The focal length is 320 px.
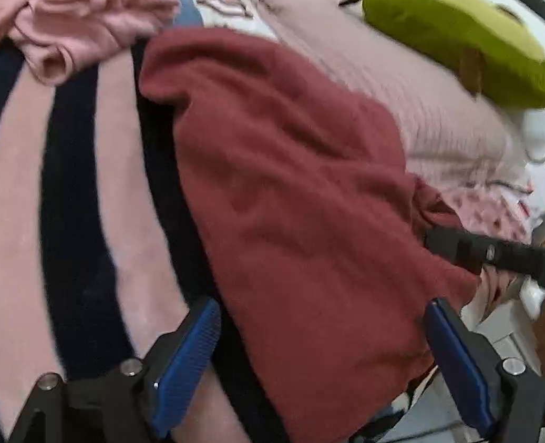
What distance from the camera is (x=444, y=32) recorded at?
370 millimetres

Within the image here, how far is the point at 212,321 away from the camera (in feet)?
0.371

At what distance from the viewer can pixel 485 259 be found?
0.150m

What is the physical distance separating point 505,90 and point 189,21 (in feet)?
1.530

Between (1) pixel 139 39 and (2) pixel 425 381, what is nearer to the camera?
(2) pixel 425 381

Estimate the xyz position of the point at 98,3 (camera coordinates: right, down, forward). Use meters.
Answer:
(-0.138, -0.157, 0.173)

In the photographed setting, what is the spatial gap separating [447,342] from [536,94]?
19.39 inches

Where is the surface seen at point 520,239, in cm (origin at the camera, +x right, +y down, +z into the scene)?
(38.8, 3.1, 39.8)

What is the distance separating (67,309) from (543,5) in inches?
35.92

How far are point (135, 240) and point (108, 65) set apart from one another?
16.4cm

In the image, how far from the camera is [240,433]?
11.2 cm

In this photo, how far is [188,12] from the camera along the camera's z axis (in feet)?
1.180

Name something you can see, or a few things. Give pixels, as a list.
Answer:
- red garment (298,176)
- pink garment (62,13)

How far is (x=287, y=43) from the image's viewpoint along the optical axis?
0.413 metres

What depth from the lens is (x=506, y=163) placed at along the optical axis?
427mm

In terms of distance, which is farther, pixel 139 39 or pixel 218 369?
pixel 139 39

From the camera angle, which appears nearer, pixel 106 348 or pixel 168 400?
pixel 168 400

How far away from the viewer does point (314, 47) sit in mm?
381
